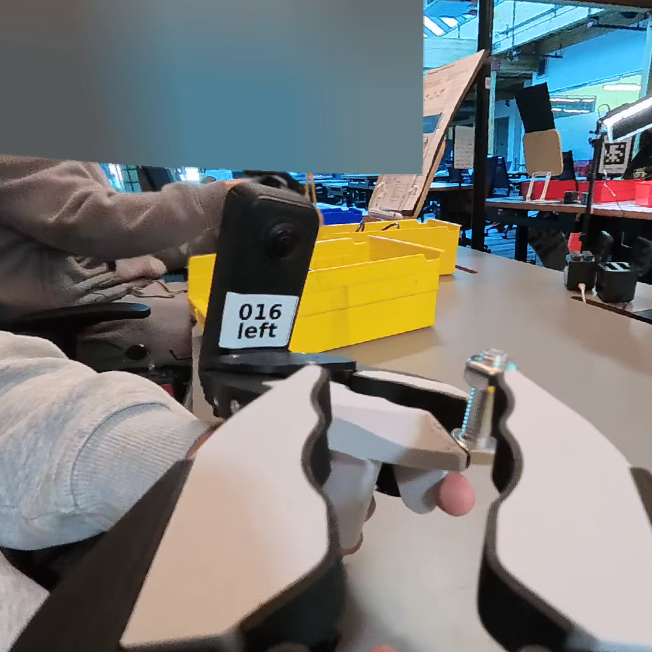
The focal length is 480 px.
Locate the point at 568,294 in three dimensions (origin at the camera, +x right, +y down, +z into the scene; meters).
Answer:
(0.418, -0.051, 0.771)

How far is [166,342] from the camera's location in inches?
43.67

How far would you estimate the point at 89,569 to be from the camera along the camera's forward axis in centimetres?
7.4

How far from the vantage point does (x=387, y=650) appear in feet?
0.66

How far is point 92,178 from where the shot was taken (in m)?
1.08

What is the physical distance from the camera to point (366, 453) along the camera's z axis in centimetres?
15.9

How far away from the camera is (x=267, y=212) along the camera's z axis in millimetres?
243

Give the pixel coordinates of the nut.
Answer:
(486,365)

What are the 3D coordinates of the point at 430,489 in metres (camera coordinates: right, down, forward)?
(0.046, 0.072, 0.196)

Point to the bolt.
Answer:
(480,412)

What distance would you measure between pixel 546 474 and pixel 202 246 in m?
1.07

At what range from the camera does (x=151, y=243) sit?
3.333 feet

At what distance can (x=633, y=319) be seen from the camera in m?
0.62
